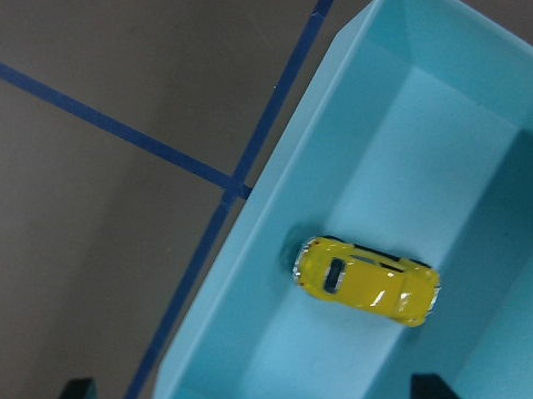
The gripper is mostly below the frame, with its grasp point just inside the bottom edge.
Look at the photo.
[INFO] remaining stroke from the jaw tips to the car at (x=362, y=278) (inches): 8.1
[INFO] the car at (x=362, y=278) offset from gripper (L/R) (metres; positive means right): +0.095
